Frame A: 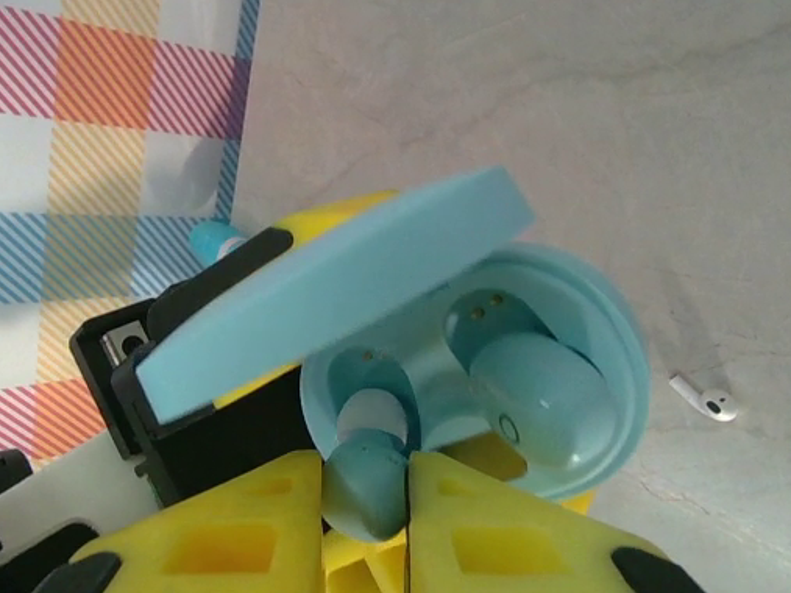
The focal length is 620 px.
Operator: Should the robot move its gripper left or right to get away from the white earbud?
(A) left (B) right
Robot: (A)
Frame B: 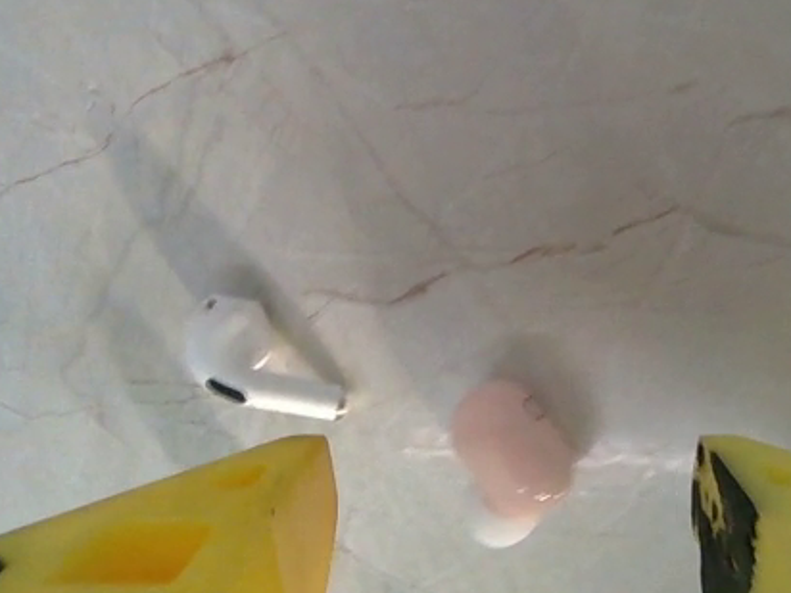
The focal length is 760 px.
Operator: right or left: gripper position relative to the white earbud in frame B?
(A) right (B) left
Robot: (A)
